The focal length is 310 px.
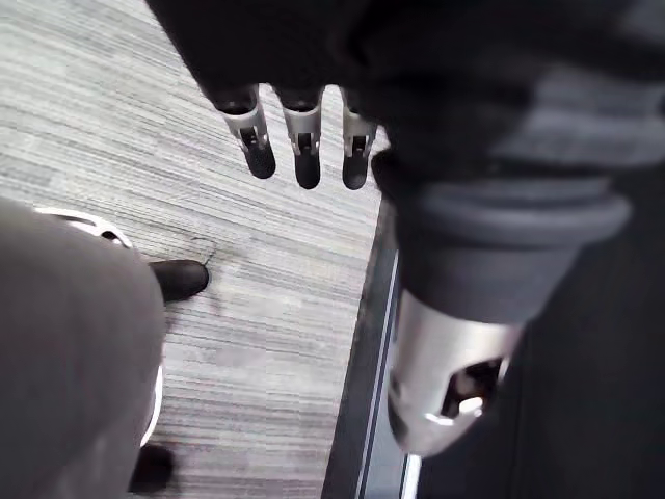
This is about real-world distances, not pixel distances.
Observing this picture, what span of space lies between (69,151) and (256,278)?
357 mm

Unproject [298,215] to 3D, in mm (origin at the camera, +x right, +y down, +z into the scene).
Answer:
(-86, -87, 628)

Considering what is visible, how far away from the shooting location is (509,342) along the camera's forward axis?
0.077 metres

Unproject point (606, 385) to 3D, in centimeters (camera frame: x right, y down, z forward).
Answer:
(42.6, 20.3, 50.6)

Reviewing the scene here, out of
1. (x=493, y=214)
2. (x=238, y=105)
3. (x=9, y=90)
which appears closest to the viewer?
(x=493, y=214)

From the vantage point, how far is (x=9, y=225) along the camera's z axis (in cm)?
11.9

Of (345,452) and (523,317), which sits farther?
(345,452)

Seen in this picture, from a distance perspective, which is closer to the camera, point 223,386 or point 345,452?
point 223,386

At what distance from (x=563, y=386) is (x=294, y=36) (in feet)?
2.297

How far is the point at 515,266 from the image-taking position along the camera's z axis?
0.066m

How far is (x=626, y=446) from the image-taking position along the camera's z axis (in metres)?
0.461

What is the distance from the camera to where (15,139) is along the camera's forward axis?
47.8 cm

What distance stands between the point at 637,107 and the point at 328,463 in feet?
2.244

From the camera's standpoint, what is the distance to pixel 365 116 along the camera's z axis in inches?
2.72

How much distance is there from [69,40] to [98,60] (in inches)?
2.08

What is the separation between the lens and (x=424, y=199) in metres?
0.064

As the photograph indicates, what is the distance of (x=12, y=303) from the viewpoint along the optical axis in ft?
0.361

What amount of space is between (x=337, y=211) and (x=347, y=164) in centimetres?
48.6

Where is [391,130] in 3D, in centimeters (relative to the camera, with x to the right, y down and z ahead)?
(1.0, -2.6, 6.4)

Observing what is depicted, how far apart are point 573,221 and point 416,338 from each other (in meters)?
0.042

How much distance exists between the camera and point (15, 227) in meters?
0.121

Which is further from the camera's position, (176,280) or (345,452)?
(345,452)

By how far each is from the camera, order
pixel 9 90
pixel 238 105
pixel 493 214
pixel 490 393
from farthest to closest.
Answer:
1. pixel 9 90
2. pixel 238 105
3. pixel 490 393
4. pixel 493 214
